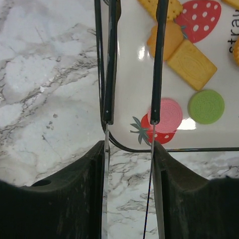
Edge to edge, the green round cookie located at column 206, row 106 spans 46 mm.
